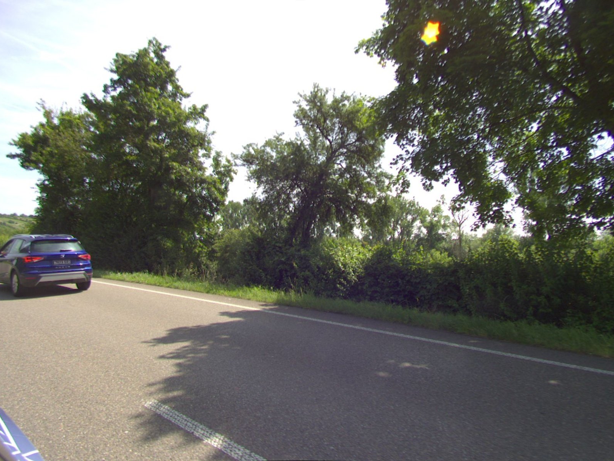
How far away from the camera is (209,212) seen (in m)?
18.3

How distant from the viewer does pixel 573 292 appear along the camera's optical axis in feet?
24.7

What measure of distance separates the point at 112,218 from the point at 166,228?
3.41m

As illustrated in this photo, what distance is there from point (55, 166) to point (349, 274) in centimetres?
1897

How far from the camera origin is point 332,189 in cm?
1320

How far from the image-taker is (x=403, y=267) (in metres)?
9.84

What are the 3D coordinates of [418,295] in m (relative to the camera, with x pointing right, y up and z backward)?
(2.68, -1.50, -9.21)

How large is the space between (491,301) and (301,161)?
6929mm

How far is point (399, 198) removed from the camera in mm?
10999

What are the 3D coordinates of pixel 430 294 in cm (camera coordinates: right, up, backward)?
(288, -146, -900)

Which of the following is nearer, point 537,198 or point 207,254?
point 537,198

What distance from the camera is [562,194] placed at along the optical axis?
10279 millimetres

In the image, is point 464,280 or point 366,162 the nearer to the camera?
point 464,280

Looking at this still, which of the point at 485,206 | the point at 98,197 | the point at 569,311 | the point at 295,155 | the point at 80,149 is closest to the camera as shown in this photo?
the point at 569,311

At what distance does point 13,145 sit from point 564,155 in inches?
1003

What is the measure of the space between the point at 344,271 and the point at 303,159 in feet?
17.6

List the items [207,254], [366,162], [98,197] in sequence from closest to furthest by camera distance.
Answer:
[366,162] → [98,197] → [207,254]

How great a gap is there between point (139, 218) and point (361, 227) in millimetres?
11268

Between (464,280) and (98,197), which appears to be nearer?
(464,280)

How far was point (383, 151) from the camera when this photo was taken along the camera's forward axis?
13262 mm

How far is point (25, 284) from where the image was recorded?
8.89 m

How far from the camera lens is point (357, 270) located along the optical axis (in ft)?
33.9

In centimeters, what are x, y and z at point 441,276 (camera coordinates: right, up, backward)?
(317, -105, -902)
